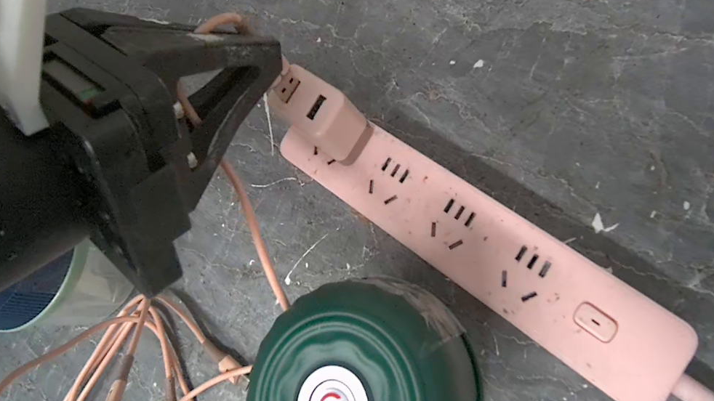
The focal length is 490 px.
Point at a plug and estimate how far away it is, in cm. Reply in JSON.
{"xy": [307, 100], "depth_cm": 24.0}
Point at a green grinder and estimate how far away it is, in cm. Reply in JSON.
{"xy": [366, 376], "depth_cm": 16.3}
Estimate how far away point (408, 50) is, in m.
0.31
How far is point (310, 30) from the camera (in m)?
0.34
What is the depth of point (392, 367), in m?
0.16
